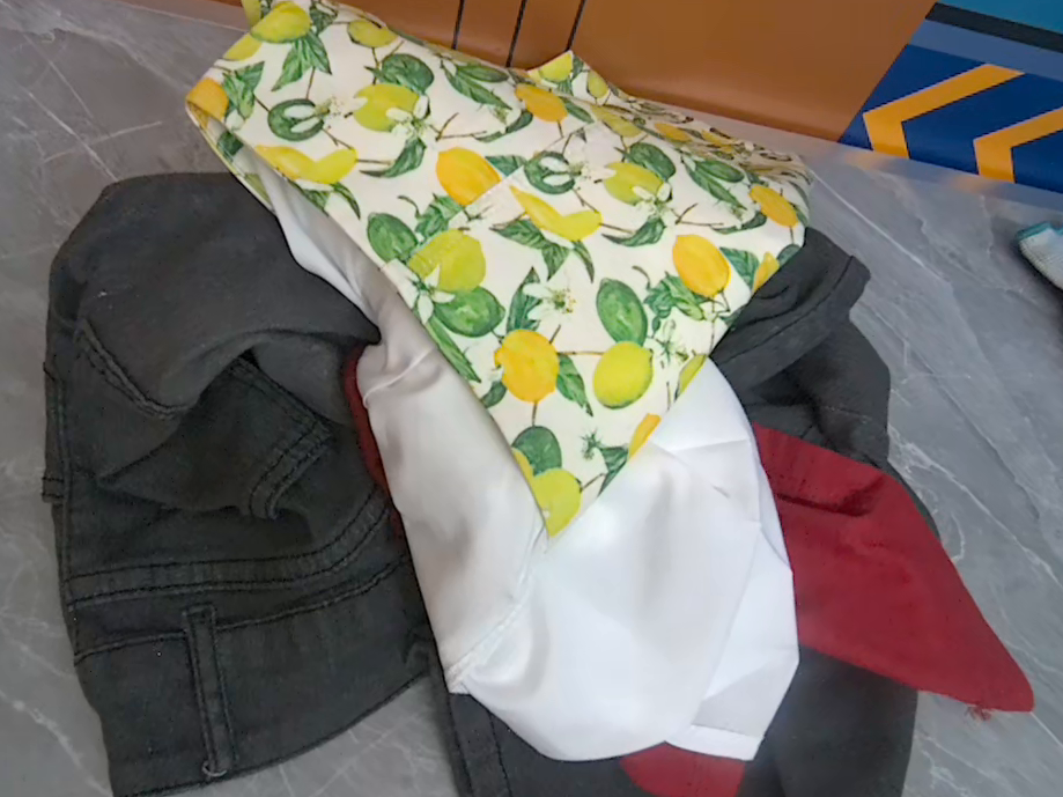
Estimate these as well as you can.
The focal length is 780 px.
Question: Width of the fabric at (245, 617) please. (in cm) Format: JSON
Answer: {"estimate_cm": 12.3}

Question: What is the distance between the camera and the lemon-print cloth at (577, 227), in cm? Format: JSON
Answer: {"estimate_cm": 27.2}

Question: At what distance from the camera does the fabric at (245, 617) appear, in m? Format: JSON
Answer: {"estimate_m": 0.301}

